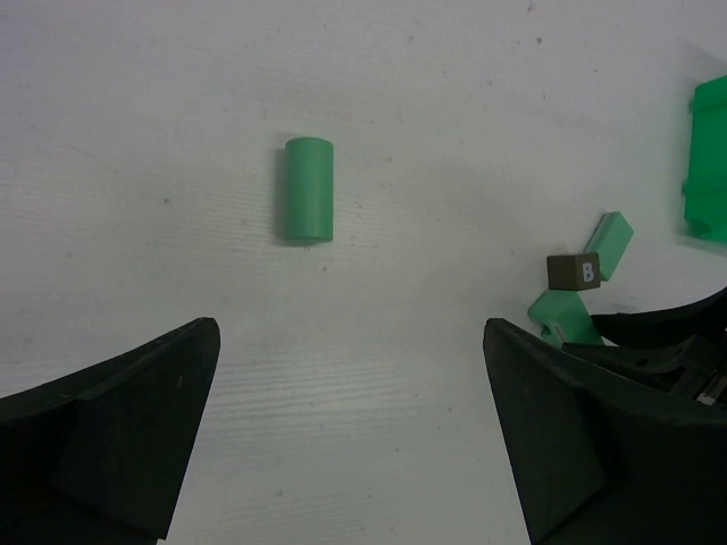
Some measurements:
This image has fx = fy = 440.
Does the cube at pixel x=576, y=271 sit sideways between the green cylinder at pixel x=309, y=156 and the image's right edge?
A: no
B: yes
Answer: B
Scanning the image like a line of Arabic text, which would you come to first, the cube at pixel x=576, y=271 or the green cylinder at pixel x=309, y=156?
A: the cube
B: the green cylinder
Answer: A
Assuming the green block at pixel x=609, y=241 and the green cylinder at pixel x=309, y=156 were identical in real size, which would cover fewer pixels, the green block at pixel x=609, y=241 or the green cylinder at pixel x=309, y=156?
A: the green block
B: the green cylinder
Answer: A
